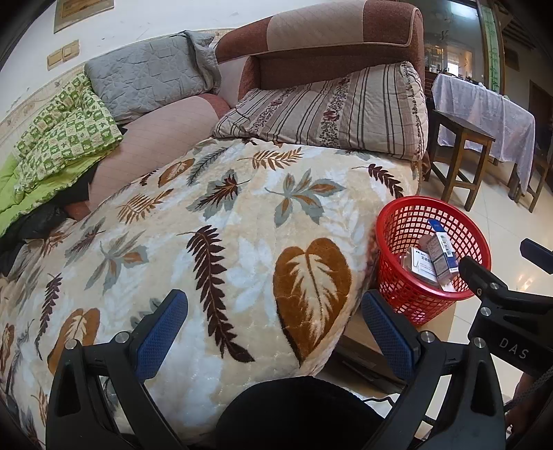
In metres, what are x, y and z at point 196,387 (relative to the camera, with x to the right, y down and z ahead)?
(-0.081, 0.161, 0.163)

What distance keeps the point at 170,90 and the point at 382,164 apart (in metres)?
0.870

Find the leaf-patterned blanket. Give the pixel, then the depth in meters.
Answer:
(224, 242), 0.313 meters

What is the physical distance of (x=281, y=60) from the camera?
701 mm

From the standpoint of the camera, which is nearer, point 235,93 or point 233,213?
point 233,213

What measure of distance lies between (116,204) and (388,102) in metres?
0.799

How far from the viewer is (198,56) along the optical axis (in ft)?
2.169

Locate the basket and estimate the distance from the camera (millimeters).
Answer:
(408,297), 235 millimeters

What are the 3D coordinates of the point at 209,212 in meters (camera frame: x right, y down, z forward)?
(-0.125, -0.034, 0.391)

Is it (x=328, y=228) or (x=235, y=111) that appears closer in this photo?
(x=328, y=228)

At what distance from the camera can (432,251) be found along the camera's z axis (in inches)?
11.51

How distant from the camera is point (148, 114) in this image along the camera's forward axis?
64.8 centimetres

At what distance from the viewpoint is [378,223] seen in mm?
289

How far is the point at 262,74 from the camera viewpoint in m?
0.815

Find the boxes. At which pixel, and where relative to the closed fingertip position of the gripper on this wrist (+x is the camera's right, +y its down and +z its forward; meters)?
(440, 253), offset (0.272, 0.002, 0.140)

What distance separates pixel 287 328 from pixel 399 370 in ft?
0.554

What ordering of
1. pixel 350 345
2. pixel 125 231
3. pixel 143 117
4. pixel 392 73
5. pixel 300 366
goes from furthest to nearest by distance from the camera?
pixel 143 117, pixel 392 73, pixel 125 231, pixel 350 345, pixel 300 366

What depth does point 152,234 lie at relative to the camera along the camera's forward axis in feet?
1.186

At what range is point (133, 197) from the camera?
496 mm

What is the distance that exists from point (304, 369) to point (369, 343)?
0.588 ft
